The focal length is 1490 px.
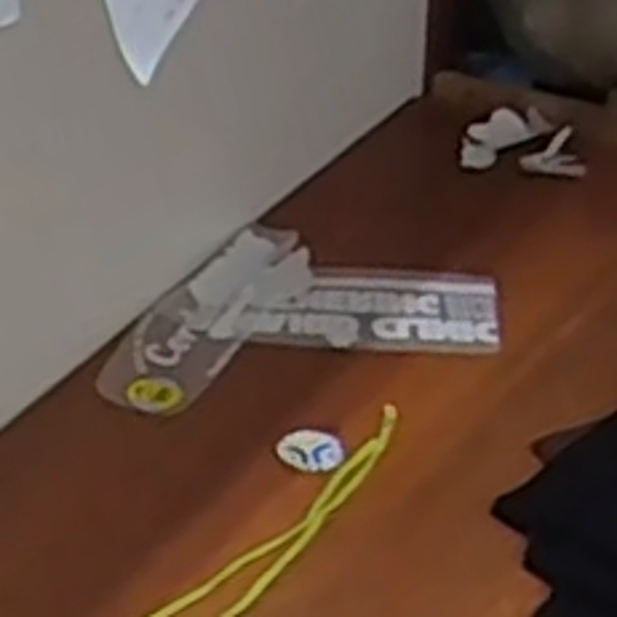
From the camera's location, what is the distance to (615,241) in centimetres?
170.4

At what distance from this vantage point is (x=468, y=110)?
1.839 meters

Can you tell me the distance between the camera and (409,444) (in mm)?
1297

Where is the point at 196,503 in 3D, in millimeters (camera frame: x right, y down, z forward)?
(-93, 163, 1233)

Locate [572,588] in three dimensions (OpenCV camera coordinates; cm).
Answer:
(20.5, 21.8, 116.8)

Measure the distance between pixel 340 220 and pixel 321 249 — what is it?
5.4 cm

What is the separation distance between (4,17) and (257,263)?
89.3 cm

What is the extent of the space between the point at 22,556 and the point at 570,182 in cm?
84.3

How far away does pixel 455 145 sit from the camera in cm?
178.5

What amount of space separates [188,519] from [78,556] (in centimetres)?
9.9

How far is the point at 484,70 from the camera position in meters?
1.877

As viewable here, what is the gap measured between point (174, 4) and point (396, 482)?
1.907 ft

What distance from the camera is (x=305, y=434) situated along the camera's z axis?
4.288 feet

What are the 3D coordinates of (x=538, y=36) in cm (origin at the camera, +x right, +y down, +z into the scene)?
(26.7, -31.9, 182.5)

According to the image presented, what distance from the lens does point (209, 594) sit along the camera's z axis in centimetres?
113.1

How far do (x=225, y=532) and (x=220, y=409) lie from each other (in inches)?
6.79

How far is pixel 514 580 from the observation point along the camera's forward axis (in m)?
1.172

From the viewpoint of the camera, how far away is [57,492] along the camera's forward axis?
48.80 inches
